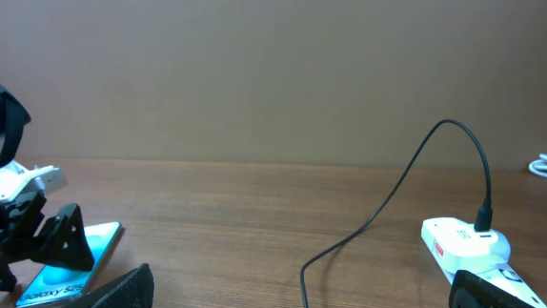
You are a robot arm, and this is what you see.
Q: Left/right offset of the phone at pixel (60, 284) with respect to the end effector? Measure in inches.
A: Approximately 10.9 inches left.
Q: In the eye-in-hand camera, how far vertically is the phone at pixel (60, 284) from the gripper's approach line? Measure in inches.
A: A correction of 7.6 inches down.
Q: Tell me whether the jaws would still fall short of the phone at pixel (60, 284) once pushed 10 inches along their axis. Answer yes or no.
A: no
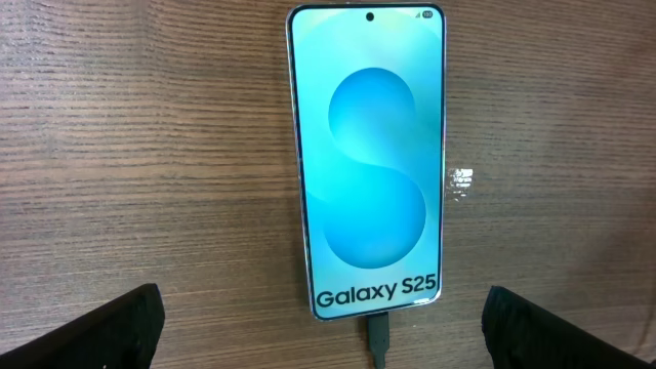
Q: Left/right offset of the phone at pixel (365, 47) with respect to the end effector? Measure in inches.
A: Approximately 0.6 inches right.
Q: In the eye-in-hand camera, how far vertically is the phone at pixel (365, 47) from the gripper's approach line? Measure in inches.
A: A correction of 2.5 inches up.
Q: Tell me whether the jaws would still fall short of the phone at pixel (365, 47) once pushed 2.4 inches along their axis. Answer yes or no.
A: yes
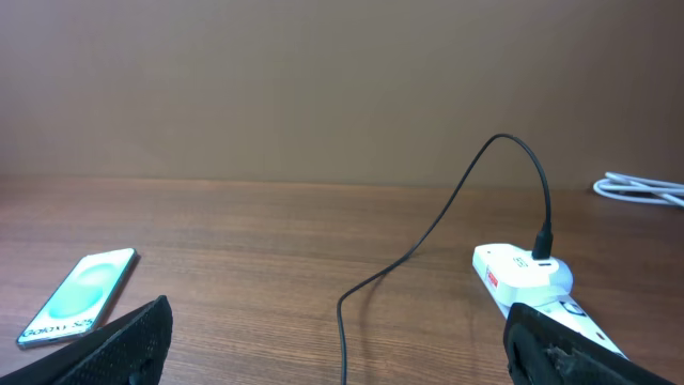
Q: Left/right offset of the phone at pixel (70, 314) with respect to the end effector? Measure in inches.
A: Approximately 10.9 inches left.
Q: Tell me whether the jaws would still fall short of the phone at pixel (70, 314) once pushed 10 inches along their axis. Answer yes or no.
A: no
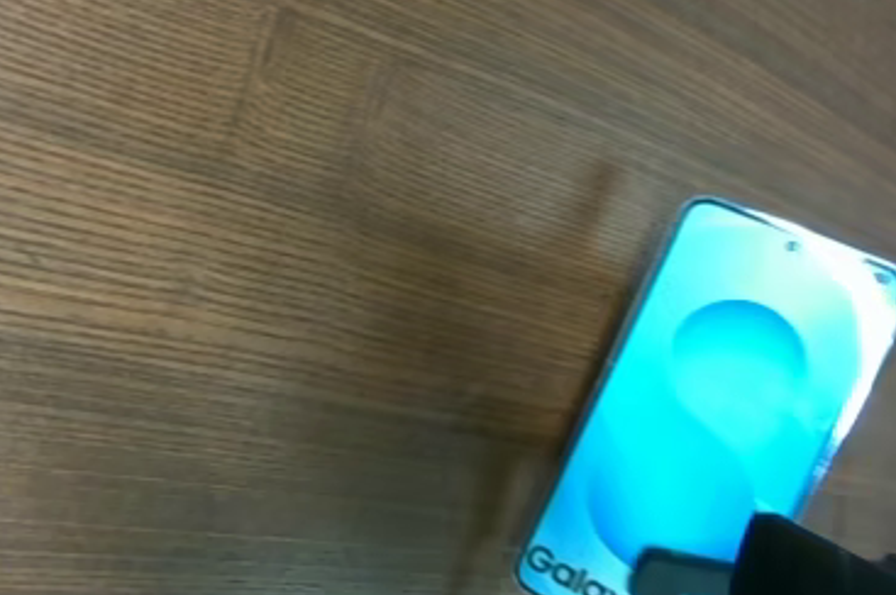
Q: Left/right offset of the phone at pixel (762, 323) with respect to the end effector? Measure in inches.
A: Approximately 4.7 inches right.
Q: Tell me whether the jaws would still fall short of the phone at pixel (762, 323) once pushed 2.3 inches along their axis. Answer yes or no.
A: yes
